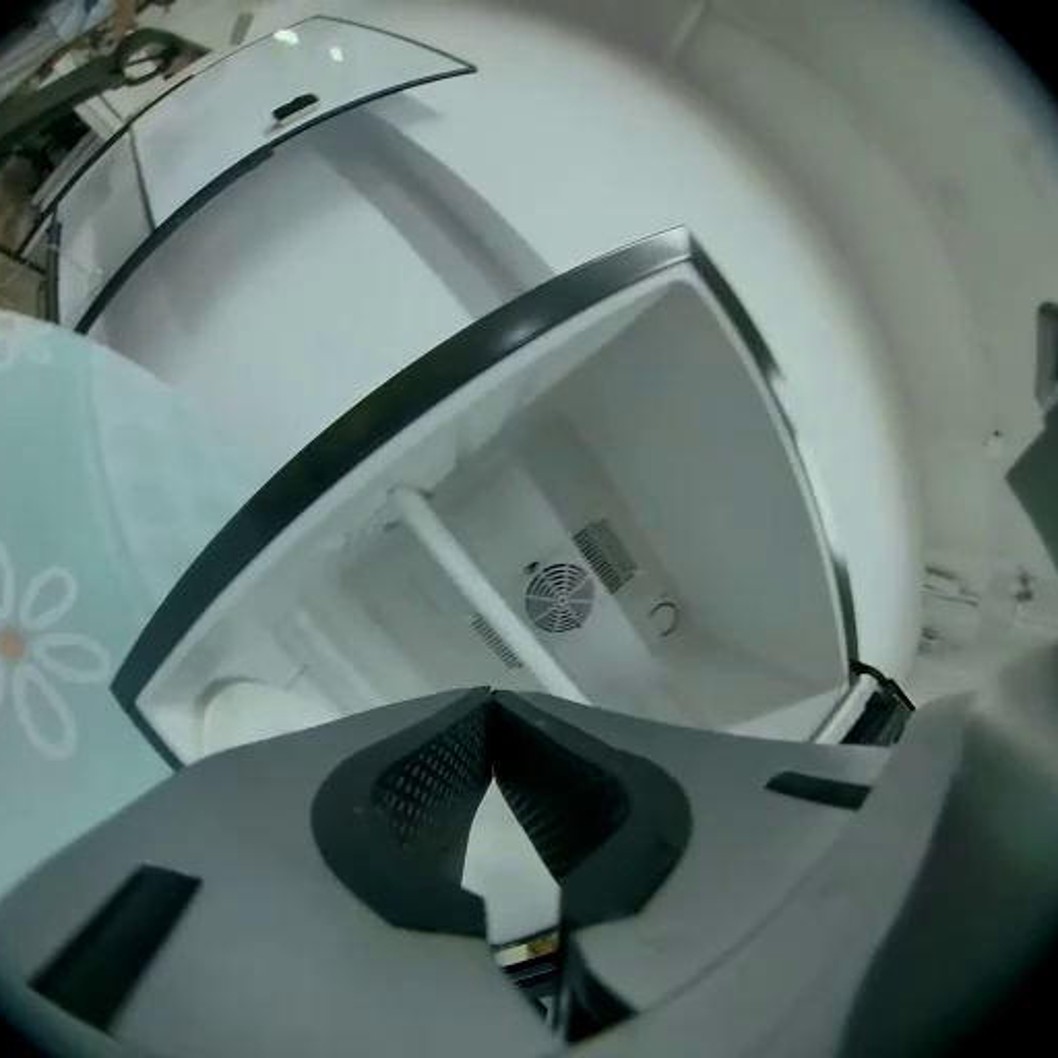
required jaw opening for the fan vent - 81 mm
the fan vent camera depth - 333 mm
